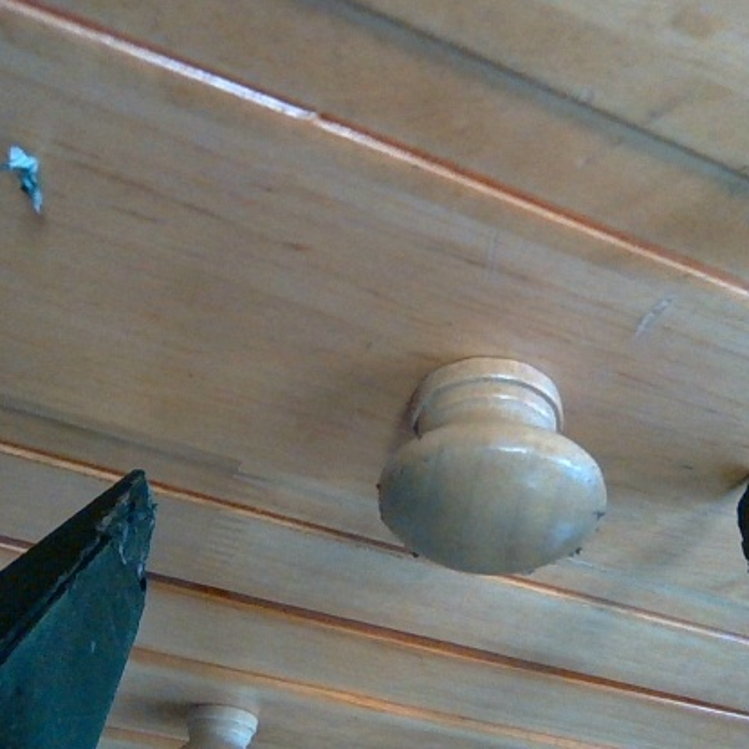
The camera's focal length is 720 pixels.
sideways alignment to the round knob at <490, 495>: Right: 0.4 cm
